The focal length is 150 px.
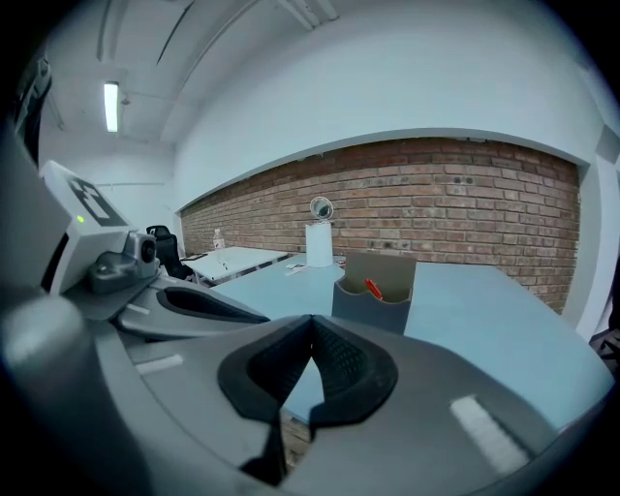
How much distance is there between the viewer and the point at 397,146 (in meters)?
0.627

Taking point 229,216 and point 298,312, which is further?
point 229,216

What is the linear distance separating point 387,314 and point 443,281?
40.6cm

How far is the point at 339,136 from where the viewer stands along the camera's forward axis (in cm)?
65.6

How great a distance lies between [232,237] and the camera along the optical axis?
1526 mm

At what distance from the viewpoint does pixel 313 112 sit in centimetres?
69.6

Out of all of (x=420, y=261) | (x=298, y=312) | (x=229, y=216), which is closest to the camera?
(x=298, y=312)

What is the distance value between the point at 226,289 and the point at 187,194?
8.229 ft

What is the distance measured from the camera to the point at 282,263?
81.3cm

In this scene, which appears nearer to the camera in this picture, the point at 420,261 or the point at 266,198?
the point at 420,261

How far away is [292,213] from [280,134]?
563mm

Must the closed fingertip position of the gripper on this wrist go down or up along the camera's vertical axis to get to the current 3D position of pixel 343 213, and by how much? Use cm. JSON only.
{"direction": "up", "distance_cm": 24.6}

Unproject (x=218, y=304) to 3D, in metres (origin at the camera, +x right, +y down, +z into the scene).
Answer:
(-0.082, 0.051, 0.110)

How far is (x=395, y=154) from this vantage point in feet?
2.106

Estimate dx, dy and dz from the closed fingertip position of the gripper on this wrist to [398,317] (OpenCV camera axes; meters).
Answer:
(0.161, 0.074, 0.117)

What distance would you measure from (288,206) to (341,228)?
0.436 m

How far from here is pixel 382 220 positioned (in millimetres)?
744

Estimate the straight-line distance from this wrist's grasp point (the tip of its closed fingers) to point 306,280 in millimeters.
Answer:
467

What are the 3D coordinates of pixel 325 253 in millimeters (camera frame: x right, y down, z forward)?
(63, 36, 705)

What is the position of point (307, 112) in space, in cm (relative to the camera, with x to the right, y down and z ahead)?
(-2.8, -81.6, 71.4)

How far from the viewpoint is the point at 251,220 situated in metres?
1.298

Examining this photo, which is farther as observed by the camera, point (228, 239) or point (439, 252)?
point (228, 239)

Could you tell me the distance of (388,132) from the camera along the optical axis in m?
0.543

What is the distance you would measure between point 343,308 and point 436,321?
0.760 ft

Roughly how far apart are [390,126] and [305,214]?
709 mm

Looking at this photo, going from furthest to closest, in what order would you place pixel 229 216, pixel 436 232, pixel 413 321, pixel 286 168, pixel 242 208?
pixel 229 216 → pixel 242 208 → pixel 286 168 → pixel 436 232 → pixel 413 321

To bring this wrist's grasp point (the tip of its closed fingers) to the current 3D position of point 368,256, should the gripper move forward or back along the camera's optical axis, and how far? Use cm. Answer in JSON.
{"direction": "forward", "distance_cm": 20.0}
